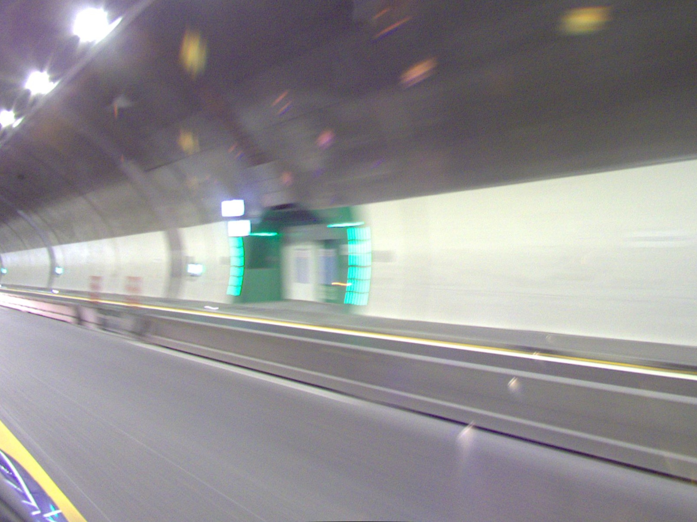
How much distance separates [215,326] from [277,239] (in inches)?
204

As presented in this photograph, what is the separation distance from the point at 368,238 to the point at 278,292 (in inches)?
211

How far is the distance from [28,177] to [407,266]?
78.9 feet

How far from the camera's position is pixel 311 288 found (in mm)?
15132

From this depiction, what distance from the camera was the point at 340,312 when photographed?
12761 millimetres

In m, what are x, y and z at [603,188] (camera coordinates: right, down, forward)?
(4.70, -1.31, 7.84)

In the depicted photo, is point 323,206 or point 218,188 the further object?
point 218,188

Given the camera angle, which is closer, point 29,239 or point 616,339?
point 616,339

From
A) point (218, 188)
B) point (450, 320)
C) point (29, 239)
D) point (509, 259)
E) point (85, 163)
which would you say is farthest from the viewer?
point (29, 239)

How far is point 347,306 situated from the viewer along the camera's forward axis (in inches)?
534

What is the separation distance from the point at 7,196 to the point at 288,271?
2527 cm

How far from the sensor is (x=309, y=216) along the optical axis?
48.2 feet

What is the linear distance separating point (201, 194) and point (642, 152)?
14079mm

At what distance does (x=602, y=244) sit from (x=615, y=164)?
1.42m

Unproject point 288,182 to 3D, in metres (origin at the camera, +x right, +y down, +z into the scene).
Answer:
(-1.80, -2.33, 13.22)

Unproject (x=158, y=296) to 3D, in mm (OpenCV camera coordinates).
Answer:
(-8793, 1630, 20448)

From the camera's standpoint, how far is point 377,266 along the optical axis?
11.7m

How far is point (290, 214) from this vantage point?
15.3 meters

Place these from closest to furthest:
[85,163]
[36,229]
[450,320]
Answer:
[450,320]
[85,163]
[36,229]

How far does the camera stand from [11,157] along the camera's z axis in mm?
22587

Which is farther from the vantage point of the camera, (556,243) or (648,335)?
(556,243)

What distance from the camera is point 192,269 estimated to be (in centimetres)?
1869

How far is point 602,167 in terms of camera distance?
7760mm
